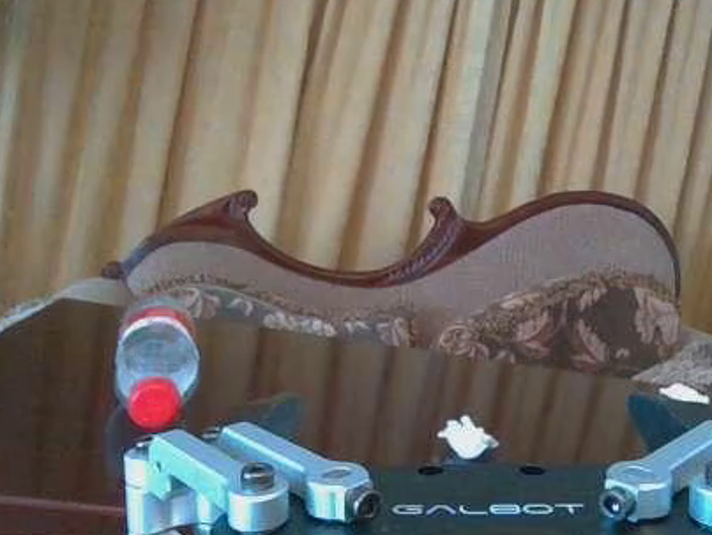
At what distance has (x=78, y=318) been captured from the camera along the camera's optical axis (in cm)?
76.4

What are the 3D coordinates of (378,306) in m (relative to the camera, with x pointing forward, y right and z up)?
(1.916, 0.067, -0.106)

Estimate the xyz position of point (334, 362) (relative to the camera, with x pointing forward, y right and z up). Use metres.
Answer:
(0.744, -0.021, -0.100)

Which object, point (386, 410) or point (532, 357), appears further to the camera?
point (532, 357)

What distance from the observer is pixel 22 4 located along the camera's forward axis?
7.700 ft

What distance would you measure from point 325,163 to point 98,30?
2.841ft

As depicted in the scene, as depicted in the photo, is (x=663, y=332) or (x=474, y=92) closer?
(x=663, y=332)

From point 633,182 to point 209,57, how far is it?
5.382 feet

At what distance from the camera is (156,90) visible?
242.7 centimetres

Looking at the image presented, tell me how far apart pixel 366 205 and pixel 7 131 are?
1205 millimetres

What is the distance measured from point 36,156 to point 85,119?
0.20m

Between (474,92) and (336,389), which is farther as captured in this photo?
(474,92)

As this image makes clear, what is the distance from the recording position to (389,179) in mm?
2526

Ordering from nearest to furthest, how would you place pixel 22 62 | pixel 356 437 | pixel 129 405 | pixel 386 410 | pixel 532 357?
pixel 129 405, pixel 356 437, pixel 386 410, pixel 532 357, pixel 22 62

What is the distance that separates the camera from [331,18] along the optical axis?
244.0cm

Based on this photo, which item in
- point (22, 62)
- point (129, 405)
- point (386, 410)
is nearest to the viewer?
point (129, 405)

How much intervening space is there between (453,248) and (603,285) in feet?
1.49

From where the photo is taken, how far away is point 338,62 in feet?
8.14

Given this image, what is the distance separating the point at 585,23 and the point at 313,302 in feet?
5.05

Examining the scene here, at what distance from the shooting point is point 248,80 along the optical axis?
2.45 metres

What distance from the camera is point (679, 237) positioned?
263.5 cm

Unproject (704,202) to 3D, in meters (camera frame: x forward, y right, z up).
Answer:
(2.652, 1.396, 0.261)

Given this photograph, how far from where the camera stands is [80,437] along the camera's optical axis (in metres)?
0.49
